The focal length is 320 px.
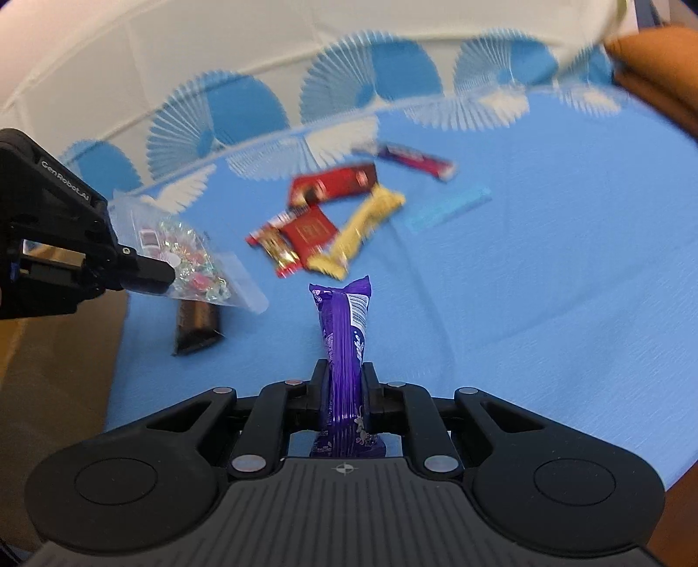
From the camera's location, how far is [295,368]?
24.4 cm

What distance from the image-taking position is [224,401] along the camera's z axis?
0.082 meters

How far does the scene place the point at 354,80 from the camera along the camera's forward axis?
486 mm

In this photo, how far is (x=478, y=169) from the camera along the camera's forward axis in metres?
0.352

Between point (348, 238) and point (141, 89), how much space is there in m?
0.479

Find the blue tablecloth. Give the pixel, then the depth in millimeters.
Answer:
(545, 305), 224 millimeters

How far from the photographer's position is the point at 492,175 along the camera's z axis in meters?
0.341

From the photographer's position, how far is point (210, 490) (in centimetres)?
4.6

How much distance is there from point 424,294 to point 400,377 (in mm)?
74

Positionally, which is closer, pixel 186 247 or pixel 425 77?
pixel 186 247

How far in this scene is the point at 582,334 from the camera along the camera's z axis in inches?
7.81

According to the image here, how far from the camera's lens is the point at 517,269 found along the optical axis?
252mm

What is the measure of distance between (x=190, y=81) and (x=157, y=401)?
0.498m

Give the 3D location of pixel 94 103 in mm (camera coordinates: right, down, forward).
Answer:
(-458, -343, 386)

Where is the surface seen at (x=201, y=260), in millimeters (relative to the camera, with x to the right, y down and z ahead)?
(-108, -24, 230)

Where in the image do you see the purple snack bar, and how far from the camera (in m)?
(344,340), 0.137 m

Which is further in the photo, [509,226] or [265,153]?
[265,153]

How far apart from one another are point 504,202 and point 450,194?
0.197ft

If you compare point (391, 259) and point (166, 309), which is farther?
point (166, 309)
